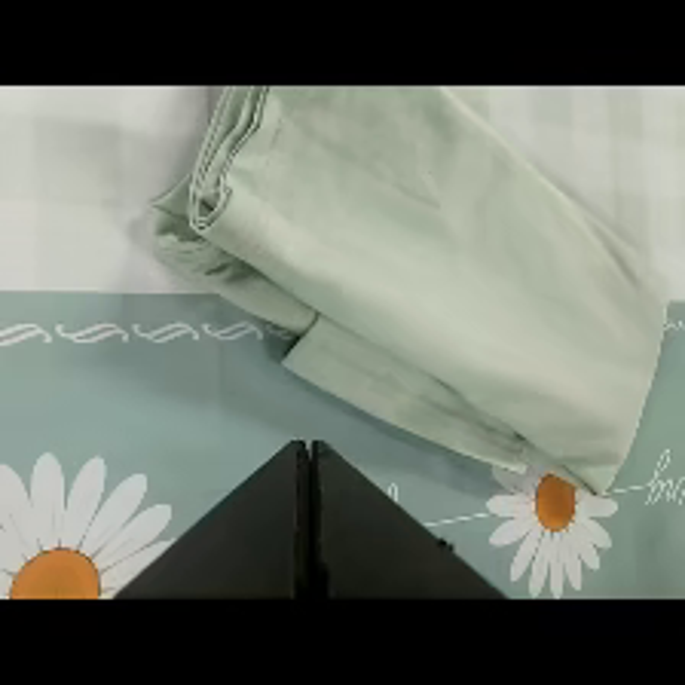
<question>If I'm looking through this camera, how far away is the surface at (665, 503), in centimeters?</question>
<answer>around 53.3 centimeters</answer>
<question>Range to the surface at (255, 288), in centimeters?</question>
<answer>around 37.4 centimeters</answer>
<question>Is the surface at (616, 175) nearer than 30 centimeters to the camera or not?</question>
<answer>no</answer>
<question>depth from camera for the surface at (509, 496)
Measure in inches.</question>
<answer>around 17.9 inches</answer>
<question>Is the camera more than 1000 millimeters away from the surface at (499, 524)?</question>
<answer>no</answer>
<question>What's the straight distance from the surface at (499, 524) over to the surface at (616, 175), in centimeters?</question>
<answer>around 26.3 centimeters</answer>
